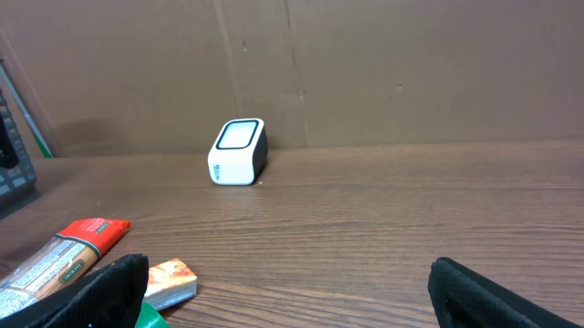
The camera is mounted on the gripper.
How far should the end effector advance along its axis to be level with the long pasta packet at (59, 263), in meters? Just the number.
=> 0.207
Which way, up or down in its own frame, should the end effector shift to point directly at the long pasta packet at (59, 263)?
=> down
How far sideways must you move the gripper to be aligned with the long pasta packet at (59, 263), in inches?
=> left 11.4
